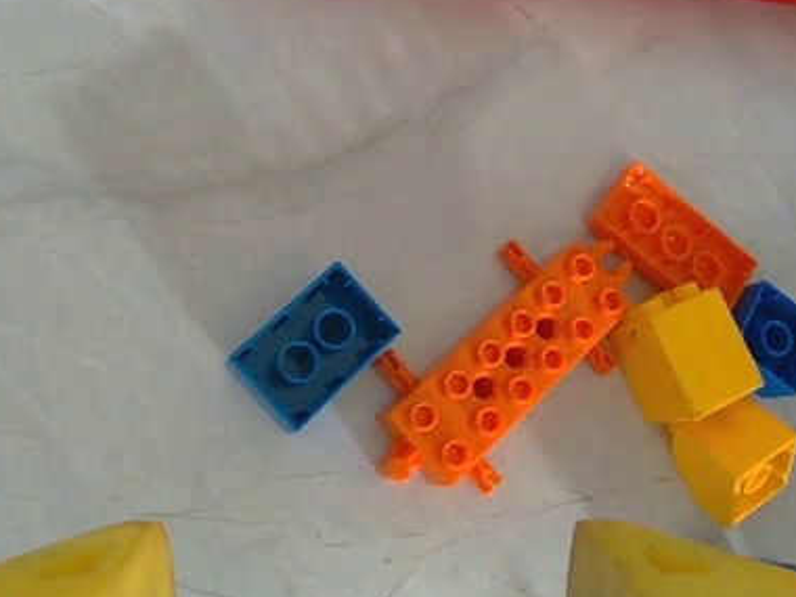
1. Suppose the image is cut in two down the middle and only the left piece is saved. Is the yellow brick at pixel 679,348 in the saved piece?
No
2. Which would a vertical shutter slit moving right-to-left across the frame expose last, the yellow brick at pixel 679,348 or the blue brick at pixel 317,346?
The blue brick
